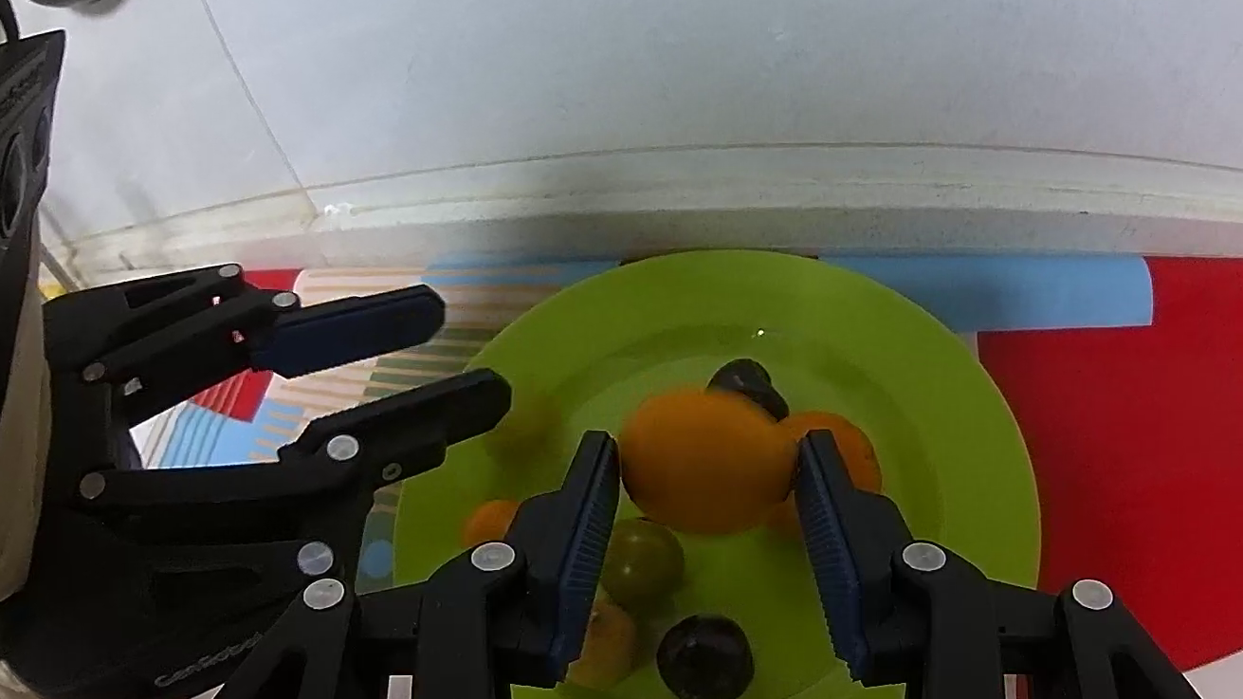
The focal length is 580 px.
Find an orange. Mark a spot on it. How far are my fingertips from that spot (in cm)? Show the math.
Where the fingertips would meet: at (712, 450), depth ≈ 12.9 cm
Orange: at (705, 460), depth ≈ 10.3 cm
Forward = object depth − fingertip depth = 10.3 − 12.9 = -2.6 cm
Right of the fingertips ≈ -0.1 cm
Down from the fingertips ≈ -0.5 cm
Total distance = √(forward² + right² + down²) = √((-2.6)² + (-0.1)² + (-0.5)²) = 2.6 cm
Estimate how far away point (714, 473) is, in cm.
10.3
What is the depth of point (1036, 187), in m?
0.21
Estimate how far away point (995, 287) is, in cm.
22.5
